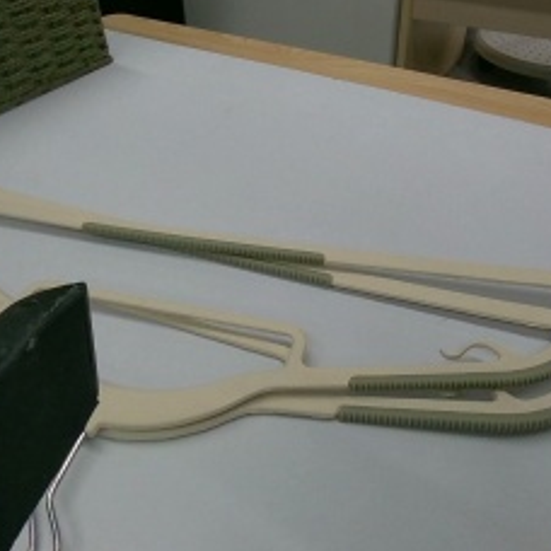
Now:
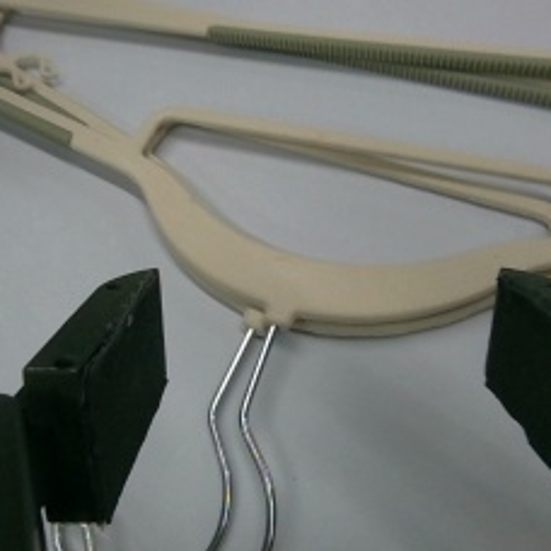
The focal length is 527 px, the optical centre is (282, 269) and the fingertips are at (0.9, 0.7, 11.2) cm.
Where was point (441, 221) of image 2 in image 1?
[214, 359]
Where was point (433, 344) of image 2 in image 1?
[192, 444]
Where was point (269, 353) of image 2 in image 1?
[77, 453]
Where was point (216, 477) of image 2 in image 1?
[23, 539]
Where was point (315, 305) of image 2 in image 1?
[113, 418]
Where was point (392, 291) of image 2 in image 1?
[168, 407]
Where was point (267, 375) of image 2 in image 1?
[74, 468]
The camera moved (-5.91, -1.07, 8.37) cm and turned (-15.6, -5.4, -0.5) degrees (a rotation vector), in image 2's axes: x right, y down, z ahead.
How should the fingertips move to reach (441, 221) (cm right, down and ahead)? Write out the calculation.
Same point in image 1: (214, 359)
Lens distortion: small
With the camera's turn undone = (214, 359) rotated by (15.6, 5.4, 0.5) degrees = (265, 214)
Disparity in x = 265 - 441 = -176 px
Pixels from centre = 265 - 282 = -17 px
Depth = (focal length · move right - pixels from centre · move ahead) / disparity = (527 · (-5.91) - (-17) · 8.37) / (-176) = (-3114.57 - (-142.29)) / (-176) = -2972.28 / (-176) = 16.9 cm
Right of the camera = (x - centre x) · depth / focal length = (441 - 282) · 16.9 / 527 = 5.1 cm
Down from the camera = (y - centre y) · depth / focal length = (221 - 269) · 16.9 / 527 = -1.5 cm
Offset = (right, down, depth) - fingertips = (5.1, -1.5, 16.9) - (0.9, 0.7, 11.2) = (4.2, -2.2, 5.7) cm
Between the fingers? no
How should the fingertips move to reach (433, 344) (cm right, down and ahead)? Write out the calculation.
Same point in image 1: (192, 444)
Lens distortion: small
With the camera's turn undone = (192, 444) rotated by (15.6, 5.4, 0.5) degrees = (245, 293)
Disparity in x = 245 - 433 = -188 px
Pixels from centre = 245 - 282 = -37 px
Depth = (focal length · move right - pixels from centre · move ahead) / disparity = (527 · (-5.91) - (-37) · 8.37) / (-188) = (-3114.57 - (-309.69)) / (-188) = -2804.88 / (-188) = 14.9 cm
Right of the camera = (x - centre x) · depth / focal length = (433 - 282) · 14.9 / 527 = 4.3 cm
Down from the camera = (y - centre y) · depth / focal length = (344 - 269) · 14.9 / 527 = 2.1 cm
Offset = (right, down, depth) - fingertips = (4.3, 2.1, 14.9) - (0.9, 0.7, 11.2) = (3.4, 1.4, 3.7) cm
Between the fingers? no
